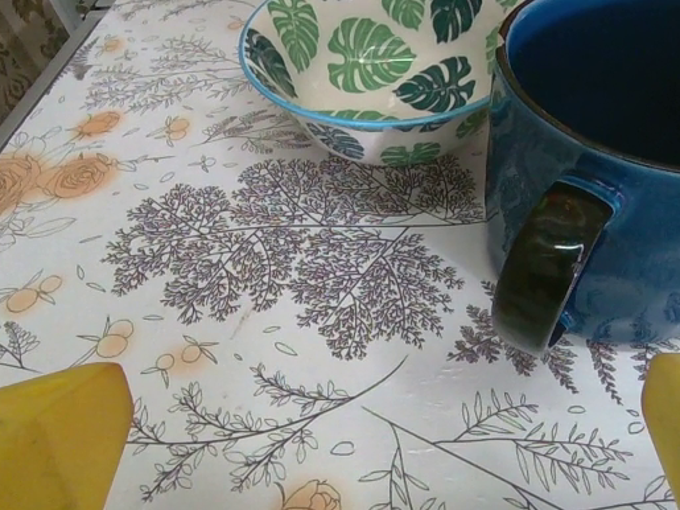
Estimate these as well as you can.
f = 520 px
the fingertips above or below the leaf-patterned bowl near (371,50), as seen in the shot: below
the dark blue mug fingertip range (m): 0.15
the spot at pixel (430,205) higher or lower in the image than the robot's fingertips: higher
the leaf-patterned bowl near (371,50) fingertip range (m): 0.20
